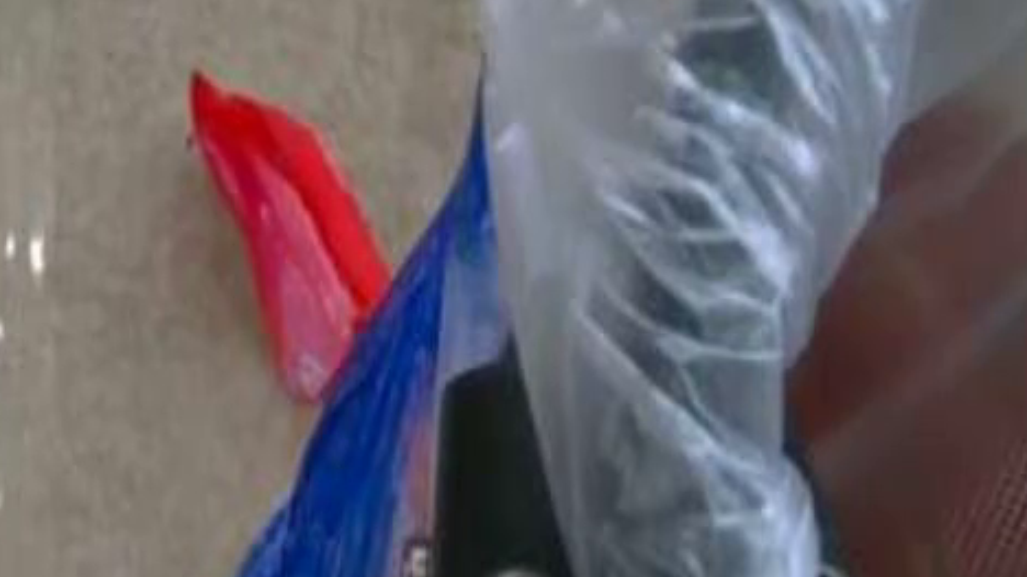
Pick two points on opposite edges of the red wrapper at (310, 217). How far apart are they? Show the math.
True size ~ 5.4 cm
Opposite edges: (242, 242), (356, 201)
Size in the image = sqrt((356 - 242)**2 + (242 - 201)**2) = 121 px
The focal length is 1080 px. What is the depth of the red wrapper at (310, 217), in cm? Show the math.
Distance from the camera = focal length * true size / size in the image = 1080 * 5.4 / 121 = 48.2 cm
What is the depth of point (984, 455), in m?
0.22
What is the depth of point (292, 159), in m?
0.48
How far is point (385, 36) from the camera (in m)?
0.60
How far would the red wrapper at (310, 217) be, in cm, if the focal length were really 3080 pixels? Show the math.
Distance from the camera = focal length * true size / size in the image = 3080 * 5.4 / 121 = 137.5 cm
